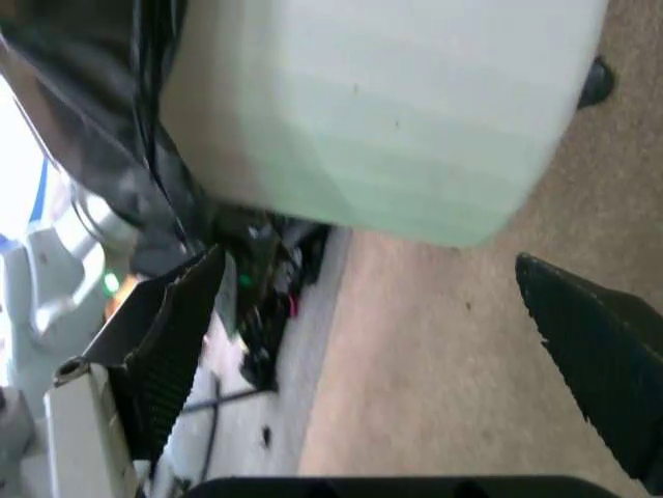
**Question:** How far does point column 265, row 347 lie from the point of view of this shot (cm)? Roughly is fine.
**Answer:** I'd say 116 centimeters.

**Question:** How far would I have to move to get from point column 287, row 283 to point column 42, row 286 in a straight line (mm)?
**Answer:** They're about 741 millimeters apart.

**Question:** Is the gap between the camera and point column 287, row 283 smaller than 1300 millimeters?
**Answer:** yes

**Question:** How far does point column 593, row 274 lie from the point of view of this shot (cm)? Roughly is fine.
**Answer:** Roughly 34 centimeters from the viewpoint.

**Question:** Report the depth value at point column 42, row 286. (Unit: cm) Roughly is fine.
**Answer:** 34 centimeters.

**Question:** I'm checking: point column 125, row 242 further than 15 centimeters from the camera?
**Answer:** yes

